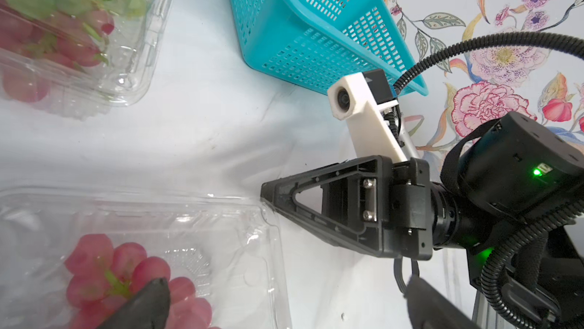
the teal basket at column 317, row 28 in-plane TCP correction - right by 3 cm, up by 8 cm
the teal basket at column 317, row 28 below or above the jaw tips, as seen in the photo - above
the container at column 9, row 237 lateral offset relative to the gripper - left by 14 cm
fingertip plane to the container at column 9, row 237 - 3 cm
